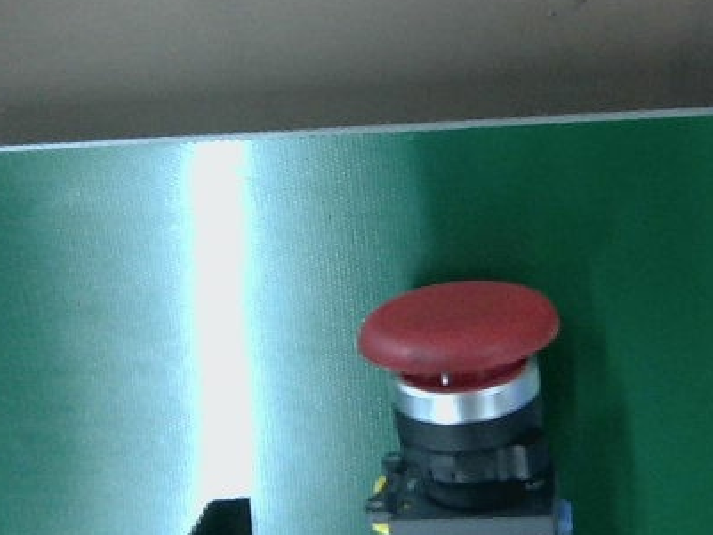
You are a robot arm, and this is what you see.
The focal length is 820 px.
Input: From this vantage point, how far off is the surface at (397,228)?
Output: 18.1 centimeters.
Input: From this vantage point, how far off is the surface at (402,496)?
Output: 16.9 centimeters.
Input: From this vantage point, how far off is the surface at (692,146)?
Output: 16.0 centimeters.
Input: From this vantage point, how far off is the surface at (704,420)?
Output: 17.2 centimeters.
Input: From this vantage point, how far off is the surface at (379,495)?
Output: 17.5 centimeters.
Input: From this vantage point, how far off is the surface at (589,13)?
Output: 22.2 centimeters.
